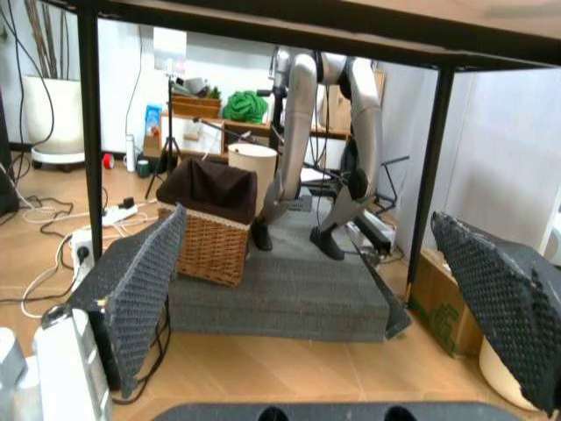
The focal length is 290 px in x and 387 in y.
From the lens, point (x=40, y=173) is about 203.5 centimetres away.
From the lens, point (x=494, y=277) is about 9.1 centimetres away.
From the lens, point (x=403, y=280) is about 137.6 centimetres away.
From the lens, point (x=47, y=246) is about 127.4 centimetres away.
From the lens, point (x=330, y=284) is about 106.3 centimetres away.
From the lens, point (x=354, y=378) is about 87.6 centimetres away.
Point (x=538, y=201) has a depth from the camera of 91.5 centimetres.
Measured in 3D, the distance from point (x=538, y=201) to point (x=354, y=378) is 73.4 centimetres.
